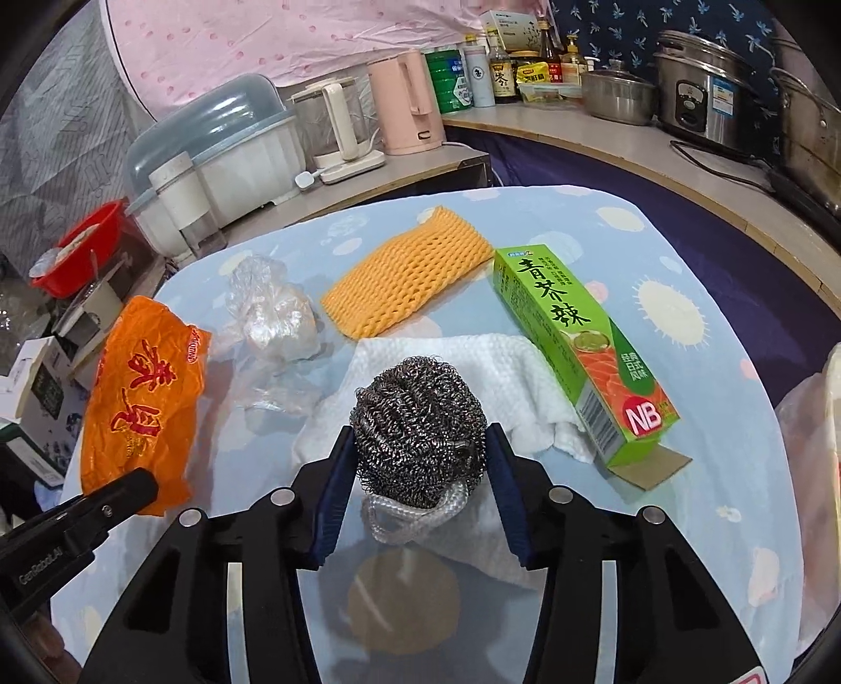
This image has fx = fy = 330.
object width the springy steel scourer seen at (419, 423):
4.2 cm
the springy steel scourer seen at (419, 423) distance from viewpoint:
10.2 cm
